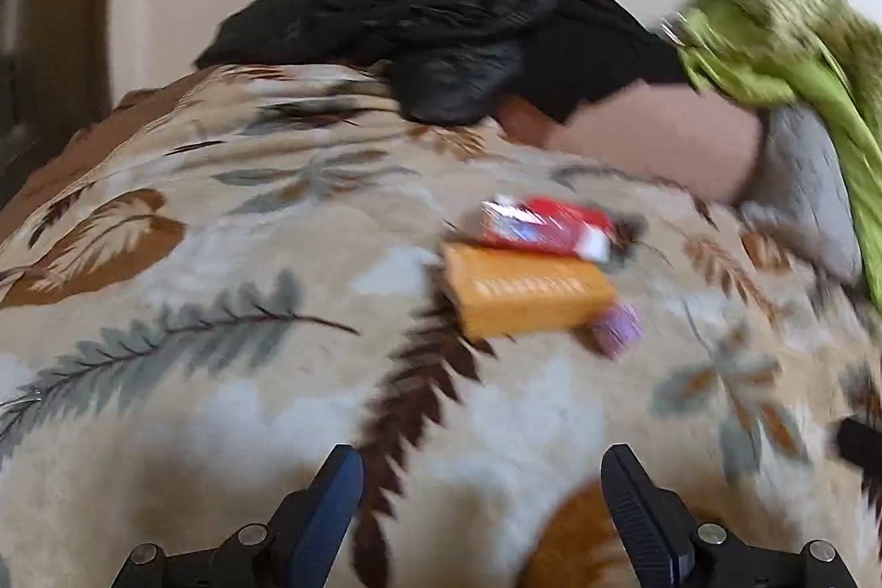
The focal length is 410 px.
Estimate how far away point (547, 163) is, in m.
0.466
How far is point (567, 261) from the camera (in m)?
0.254
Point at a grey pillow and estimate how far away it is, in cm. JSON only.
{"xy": [798, 195], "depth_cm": 47.9}
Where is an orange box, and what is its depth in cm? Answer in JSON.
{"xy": [502, 292], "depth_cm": 22.4}
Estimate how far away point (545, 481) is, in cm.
17.6
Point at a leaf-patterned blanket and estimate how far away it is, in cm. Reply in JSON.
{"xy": [224, 307], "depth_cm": 18.4}
